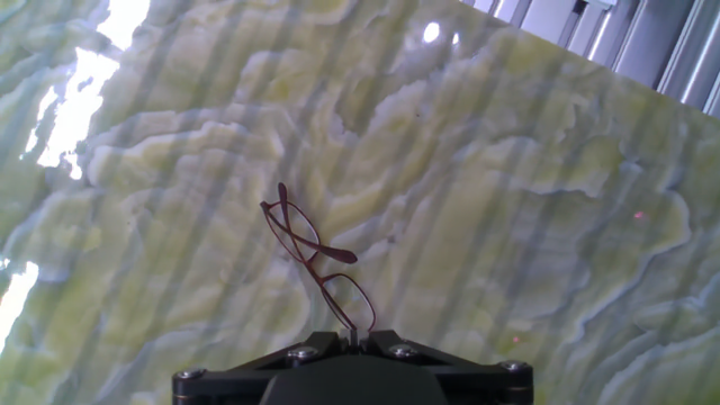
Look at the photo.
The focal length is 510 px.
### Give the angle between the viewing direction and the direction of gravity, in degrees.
1

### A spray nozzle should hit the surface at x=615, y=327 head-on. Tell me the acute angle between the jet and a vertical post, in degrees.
0

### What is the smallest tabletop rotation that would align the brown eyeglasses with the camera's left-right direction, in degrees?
53

